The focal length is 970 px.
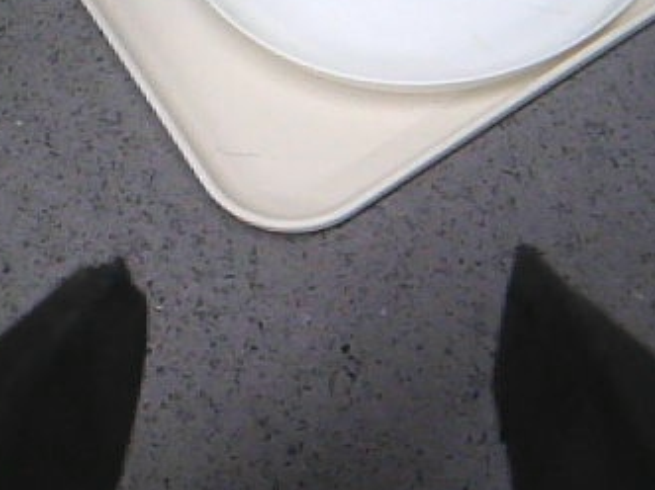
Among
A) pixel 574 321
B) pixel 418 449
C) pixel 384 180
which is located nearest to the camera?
pixel 574 321

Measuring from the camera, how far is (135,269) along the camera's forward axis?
311 mm

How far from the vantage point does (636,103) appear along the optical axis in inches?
12.59

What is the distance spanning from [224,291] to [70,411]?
0.669 feet

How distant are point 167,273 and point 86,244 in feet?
0.096

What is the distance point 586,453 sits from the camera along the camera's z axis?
0.098m

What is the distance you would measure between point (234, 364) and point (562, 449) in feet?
0.661

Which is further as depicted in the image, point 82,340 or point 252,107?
point 252,107

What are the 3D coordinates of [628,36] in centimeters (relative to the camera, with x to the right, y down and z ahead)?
(10.3, -7.1, 32.8)

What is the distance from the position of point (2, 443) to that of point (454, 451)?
0.213 meters

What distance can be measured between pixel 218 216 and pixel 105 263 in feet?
0.126

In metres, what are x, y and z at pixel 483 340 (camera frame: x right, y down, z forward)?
(0.046, 0.028, 0.295)

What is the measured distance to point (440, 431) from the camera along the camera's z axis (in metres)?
0.287

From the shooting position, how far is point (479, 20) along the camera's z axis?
330 mm

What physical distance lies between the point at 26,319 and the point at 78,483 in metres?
0.018

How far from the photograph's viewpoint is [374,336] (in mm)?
298

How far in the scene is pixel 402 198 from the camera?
31.3cm

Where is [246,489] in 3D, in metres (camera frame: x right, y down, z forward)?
(-0.023, 0.068, 0.285)

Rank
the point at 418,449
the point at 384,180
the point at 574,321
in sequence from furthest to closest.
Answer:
the point at 384,180
the point at 418,449
the point at 574,321

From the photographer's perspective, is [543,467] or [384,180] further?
[384,180]

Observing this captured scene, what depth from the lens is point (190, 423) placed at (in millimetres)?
293

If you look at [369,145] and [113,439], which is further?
[369,145]

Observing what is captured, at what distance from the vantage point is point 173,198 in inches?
12.53
